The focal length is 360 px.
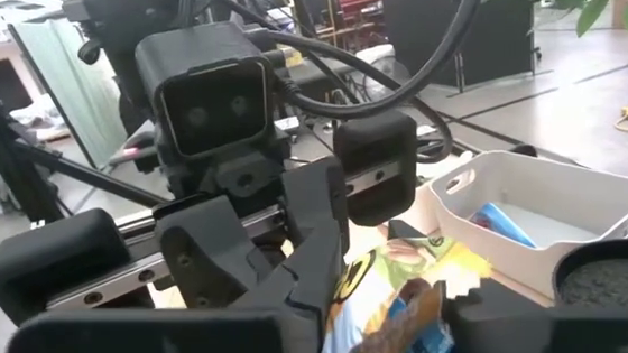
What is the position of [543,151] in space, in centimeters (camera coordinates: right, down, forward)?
(161.9, -17.4, 249.7)

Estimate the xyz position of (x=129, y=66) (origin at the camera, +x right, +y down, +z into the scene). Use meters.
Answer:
(-0.096, -0.057, 0.190)

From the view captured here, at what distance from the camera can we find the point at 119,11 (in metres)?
0.179

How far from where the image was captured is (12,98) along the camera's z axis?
425.4 centimetres

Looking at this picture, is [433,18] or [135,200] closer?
[135,200]

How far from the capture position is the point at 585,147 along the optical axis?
2400mm

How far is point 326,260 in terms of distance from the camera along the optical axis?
0.255 feet

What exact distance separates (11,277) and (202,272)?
6.0 centimetres

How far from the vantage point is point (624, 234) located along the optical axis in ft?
1.077

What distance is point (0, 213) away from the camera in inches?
141.14

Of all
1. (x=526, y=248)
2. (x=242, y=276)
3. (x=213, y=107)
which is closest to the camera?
(x=242, y=276)

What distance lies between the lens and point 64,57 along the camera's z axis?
4.084 metres

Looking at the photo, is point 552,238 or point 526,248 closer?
point 526,248

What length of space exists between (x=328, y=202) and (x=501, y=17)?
442.4 cm

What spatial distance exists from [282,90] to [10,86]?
5.365 metres

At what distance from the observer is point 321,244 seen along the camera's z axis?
0.087 m

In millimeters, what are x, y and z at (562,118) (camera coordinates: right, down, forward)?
(2029, -476, 2875)

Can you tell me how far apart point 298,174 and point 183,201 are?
0.166 feet

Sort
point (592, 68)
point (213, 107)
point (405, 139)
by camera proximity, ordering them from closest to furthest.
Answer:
point (213, 107) < point (405, 139) < point (592, 68)

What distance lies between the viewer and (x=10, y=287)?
12.5cm

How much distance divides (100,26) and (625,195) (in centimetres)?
48.6

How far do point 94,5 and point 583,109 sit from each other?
363.6cm

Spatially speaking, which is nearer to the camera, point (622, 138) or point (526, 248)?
point (526, 248)
